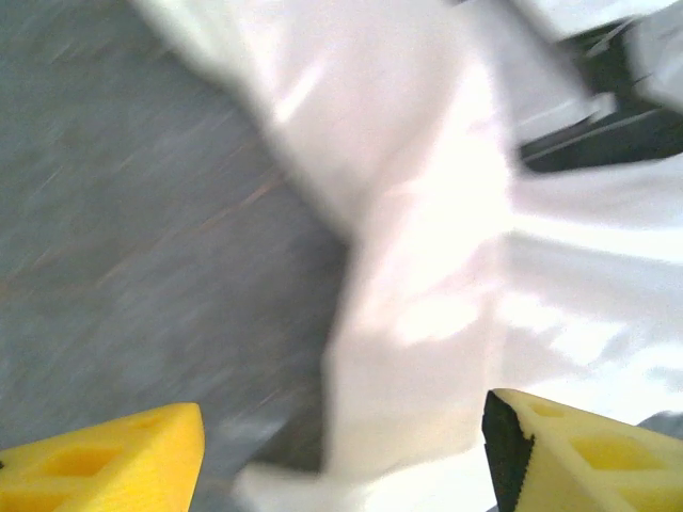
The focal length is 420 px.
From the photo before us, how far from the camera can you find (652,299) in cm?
17.6

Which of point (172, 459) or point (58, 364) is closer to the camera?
point (172, 459)

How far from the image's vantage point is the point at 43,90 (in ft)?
0.548

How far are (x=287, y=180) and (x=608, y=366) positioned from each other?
6.15 inches

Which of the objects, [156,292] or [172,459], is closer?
[172,459]

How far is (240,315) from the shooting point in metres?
0.172

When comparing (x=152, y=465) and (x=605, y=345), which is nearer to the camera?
(x=152, y=465)

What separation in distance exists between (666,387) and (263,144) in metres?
0.199

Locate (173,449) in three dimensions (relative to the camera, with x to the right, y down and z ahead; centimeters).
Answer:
(-3.1, 3.7, 8.0)

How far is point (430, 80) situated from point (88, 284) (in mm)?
163

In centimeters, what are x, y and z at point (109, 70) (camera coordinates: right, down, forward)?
(-9.2, -7.5, 16.8)

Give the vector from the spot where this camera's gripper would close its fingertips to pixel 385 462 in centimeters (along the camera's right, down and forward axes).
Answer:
(2.0, 5.1, 8.1)

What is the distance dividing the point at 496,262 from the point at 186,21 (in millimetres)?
161

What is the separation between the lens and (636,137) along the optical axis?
0.575 ft

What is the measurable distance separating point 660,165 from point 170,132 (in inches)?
8.05

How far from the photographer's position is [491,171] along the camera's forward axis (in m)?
0.174

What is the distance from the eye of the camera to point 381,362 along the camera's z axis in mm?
175

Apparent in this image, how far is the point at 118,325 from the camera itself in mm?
171

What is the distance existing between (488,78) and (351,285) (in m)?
0.103

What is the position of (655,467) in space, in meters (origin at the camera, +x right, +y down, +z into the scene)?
(0.047, 0.031, 0.061)

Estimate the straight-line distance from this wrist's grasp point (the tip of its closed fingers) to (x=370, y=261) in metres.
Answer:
0.087

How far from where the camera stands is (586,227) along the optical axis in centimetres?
17.5

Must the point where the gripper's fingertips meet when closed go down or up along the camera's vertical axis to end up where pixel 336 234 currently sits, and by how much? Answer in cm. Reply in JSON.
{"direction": "up", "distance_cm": 4.4}

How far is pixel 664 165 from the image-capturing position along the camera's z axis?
17.6cm

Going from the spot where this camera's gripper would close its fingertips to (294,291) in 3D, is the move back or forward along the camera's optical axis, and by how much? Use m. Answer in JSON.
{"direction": "forward", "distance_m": 0.079}
